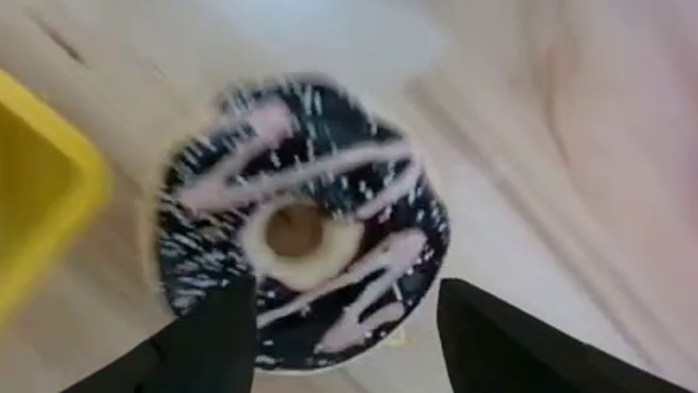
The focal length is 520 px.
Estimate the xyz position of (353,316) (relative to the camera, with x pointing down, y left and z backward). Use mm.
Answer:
(32, -1, -137)

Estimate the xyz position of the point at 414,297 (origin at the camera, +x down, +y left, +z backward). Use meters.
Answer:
(0.027, -0.017, -0.139)

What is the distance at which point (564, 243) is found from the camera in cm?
18.1

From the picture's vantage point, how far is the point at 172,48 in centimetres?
14.5

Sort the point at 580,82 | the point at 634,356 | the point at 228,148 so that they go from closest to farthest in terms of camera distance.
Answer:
the point at 228,148 → the point at 580,82 → the point at 634,356

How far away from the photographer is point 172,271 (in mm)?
127

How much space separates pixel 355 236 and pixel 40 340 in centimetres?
10.3

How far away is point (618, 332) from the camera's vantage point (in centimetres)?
19.2

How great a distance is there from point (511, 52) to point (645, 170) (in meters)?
0.063

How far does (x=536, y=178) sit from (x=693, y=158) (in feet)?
0.184

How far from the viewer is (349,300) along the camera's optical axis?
13.6 centimetres

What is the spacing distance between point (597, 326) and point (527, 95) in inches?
3.38

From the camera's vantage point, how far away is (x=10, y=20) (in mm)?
135

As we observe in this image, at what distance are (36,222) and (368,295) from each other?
0.263 feet

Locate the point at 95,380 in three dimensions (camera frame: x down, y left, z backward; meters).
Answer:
(0.022, 0.031, -0.060)

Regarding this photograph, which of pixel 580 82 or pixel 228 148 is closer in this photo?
pixel 228 148

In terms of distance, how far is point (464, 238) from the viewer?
17.3cm

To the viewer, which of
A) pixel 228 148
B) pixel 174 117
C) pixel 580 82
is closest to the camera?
pixel 228 148

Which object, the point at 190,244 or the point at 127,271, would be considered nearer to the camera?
the point at 190,244

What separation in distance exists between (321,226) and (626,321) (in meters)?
0.124

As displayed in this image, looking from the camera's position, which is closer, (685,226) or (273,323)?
(273,323)

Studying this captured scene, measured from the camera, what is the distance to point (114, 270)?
0.152 metres

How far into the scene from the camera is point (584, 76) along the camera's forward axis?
6.76 inches
